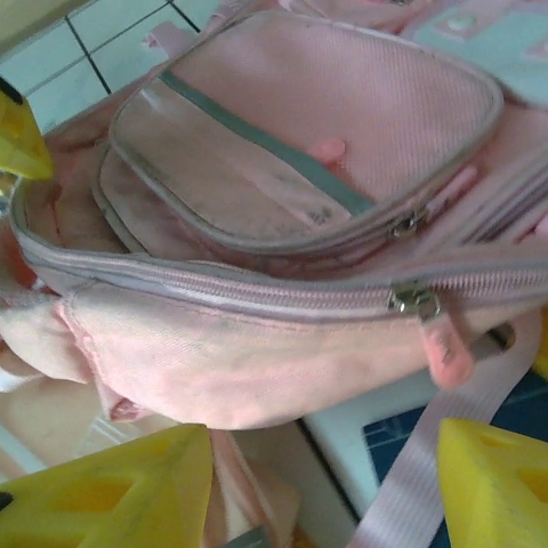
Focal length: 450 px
Input: If this photo were mirrored left to right, would the loose strap at column 403, row 502 end up on the right half?
Output: No
Input: If something struck the loose strap at column 403, row 502 on its right as seen in the photo, would the loose strap at column 403, row 502 move toward the middle or the edge of the frame?
Output: The middle
